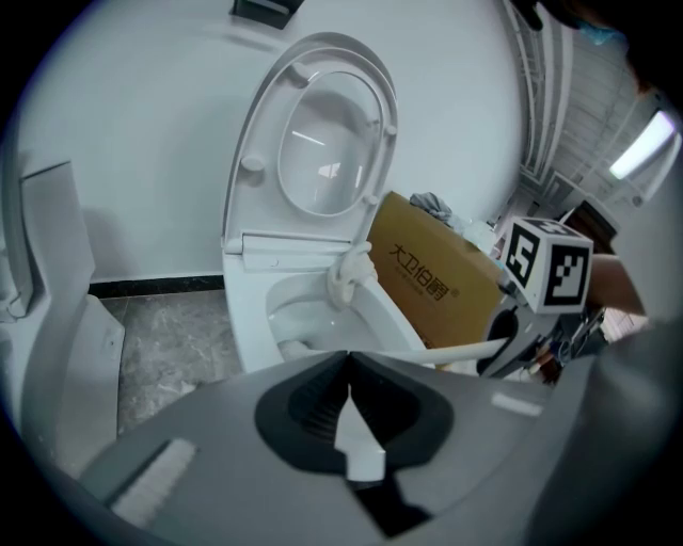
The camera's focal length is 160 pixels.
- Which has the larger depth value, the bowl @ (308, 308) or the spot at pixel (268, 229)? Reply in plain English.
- Seen from the camera, of the bowl @ (308, 308) and the spot at pixel (268, 229) the further one is the bowl @ (308, 308).
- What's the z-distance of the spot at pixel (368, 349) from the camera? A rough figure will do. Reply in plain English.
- The camera depth at the spot at pixel (368, 349) is 41 cm.
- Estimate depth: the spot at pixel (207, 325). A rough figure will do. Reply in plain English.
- Relative to the camera, the spot at pixel (207, 325) sits at a depth of 52 cm.
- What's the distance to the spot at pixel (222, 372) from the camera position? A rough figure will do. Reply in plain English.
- The spot at pixel (222, 372) sits 43 cm from the camera.
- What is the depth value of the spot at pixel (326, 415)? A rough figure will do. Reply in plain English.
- From the lens, the spot at pixel (326, 415) is about 8 cm away.
